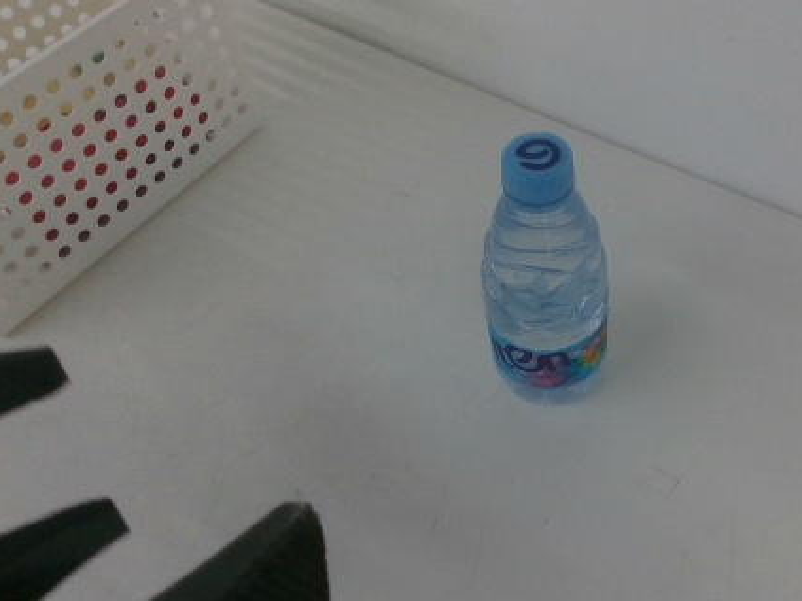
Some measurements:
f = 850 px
[request] How wide does the bottle measure?
[reply] ~6.0 cm
[request] What's the straight distance from the dustbin at [89, 133] over to the bottle at [545, 274]?
[reply] ~29.2 cm
[request] Tell me how far into the scene the dustbin sits, measured from the camera.
[reply] ~49.3 cm
